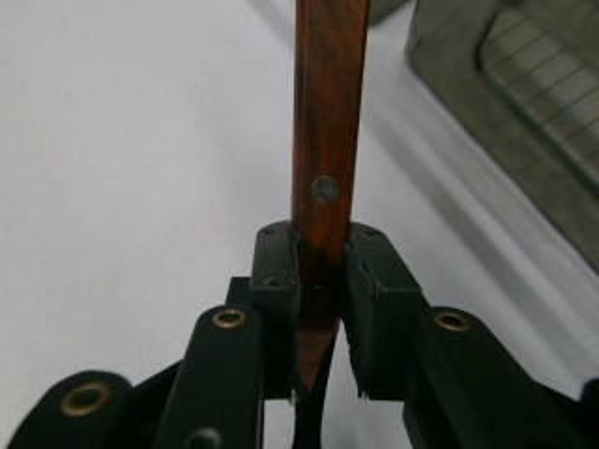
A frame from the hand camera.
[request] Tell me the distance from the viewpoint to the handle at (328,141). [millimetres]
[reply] 82 millimetres
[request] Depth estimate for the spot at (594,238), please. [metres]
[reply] 0.138 metres
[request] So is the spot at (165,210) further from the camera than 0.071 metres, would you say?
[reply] yes
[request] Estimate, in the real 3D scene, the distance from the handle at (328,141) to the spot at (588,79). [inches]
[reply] 2.9 inches
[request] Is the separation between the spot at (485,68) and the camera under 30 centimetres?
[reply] yes
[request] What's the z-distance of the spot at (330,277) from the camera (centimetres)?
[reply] 9.1 centimetres
